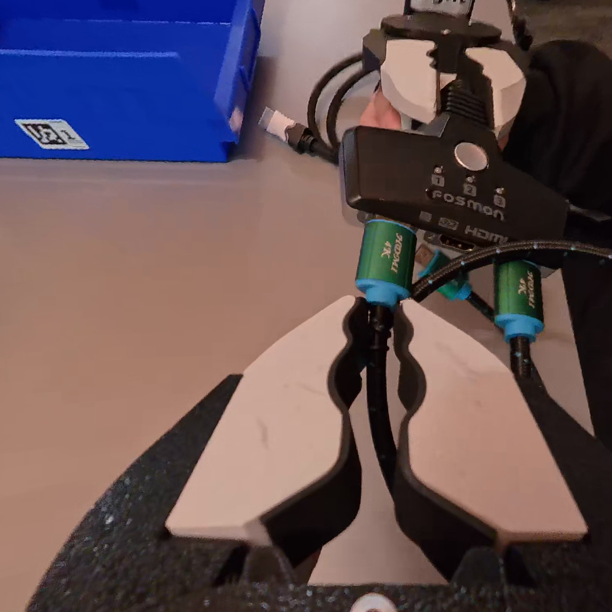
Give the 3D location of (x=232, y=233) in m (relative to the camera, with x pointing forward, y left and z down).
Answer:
(0.360, 0.056, -0.058)

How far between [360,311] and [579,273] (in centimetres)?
33.5

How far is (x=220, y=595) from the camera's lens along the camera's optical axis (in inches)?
2.03

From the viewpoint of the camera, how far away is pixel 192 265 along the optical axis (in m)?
0.351

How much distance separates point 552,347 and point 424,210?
196mm

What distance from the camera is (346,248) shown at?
1.109 feet

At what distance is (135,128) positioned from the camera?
0.366 meters

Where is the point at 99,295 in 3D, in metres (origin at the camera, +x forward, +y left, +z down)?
(0.350, 0.152, -0.006)

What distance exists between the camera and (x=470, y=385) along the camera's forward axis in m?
0.084

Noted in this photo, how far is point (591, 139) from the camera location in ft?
1.003

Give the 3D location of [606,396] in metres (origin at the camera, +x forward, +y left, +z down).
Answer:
(0.293, -0.243, 0.072)

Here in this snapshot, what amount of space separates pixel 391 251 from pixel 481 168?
0.185 ft

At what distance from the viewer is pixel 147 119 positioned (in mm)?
355

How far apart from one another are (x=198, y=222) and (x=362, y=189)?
0.243 metres

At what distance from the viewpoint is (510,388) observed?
8.2cm

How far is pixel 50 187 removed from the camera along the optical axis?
0.406 m
